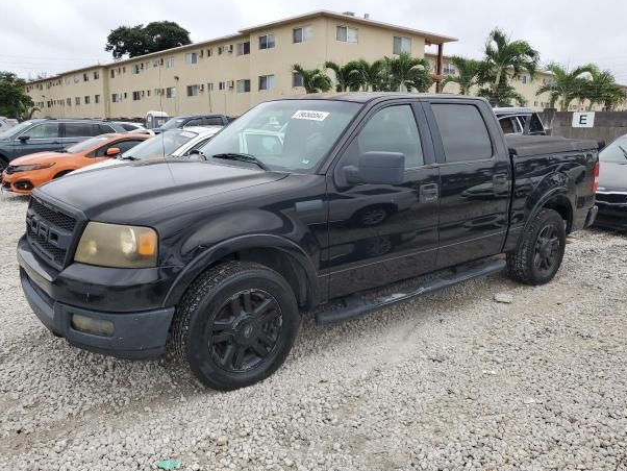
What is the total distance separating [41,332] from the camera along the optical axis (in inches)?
159

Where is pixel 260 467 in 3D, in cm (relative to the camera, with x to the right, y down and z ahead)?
(-25, 112, 262)

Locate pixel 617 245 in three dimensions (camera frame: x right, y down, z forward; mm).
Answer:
(4015, 131, 7152)

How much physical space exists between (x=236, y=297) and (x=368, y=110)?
63.3 inches

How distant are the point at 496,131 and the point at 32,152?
11879 mm

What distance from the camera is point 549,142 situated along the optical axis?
5278 millimetres

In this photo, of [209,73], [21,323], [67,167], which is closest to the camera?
[21,323]

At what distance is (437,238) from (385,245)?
0.57 meters

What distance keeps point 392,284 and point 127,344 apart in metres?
1.95

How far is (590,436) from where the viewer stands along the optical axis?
2873mm

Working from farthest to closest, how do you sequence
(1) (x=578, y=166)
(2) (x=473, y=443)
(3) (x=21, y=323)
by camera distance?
1. (1) (x=578, y=166)
2. (3) (x=21, y=323)
3. (2) (x=473, y=443)

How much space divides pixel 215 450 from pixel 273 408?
47cm

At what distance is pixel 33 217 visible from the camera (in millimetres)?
3496

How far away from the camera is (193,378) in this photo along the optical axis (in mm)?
3407

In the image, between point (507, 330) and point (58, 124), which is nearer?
point (507, 330)

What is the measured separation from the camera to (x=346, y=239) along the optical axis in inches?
140

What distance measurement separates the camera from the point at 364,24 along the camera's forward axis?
31731 mm

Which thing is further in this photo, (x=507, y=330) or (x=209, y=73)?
(x=209, y=73)

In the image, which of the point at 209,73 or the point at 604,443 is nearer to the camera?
the point at 604,443

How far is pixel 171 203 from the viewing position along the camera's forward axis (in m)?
2.98

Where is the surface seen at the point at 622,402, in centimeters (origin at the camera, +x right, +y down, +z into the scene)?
(183, 99, 320)

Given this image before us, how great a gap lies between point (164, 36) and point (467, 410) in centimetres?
6462

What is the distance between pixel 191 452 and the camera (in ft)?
8.95
